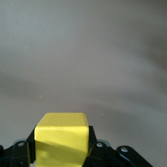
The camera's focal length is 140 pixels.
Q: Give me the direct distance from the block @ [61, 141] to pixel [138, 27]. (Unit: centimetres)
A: I get 34.4 cm.
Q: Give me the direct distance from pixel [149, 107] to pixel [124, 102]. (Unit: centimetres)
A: I get 7.4 cm.
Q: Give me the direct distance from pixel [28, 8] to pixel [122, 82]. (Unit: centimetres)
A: I get 32.0 cm.
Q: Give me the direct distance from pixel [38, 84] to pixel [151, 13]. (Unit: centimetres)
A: I get 35.2 cm.
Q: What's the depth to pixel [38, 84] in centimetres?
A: Close to 38.2 cm.
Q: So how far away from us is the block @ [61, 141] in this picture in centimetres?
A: Somewhere near 12.8 cm.
